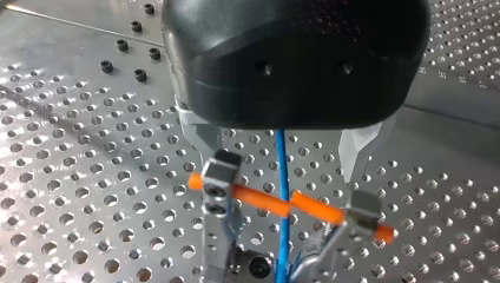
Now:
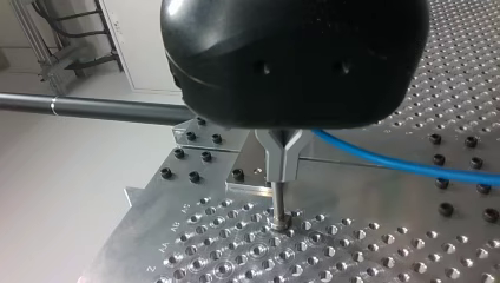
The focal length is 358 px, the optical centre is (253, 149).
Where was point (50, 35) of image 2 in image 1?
out of view
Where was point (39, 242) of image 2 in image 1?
out of view
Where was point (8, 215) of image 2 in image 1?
out of view
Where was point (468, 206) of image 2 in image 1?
[131, 67]
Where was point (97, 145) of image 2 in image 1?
out of view
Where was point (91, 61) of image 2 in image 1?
out of view
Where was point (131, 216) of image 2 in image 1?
out of view
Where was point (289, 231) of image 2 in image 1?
out of view
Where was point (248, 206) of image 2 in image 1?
out of view
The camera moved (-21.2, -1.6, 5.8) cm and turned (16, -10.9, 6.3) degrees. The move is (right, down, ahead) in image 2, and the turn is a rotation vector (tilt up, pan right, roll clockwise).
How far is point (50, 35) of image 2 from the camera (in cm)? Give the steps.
Same point in image 1: out of view, so can't triangulate
Estimated depth ≈ 193.1 cm
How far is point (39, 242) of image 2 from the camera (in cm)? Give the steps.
Same point in image 1: out of view, so can't triangulate
Estimated depth ≈ 123.9 cm
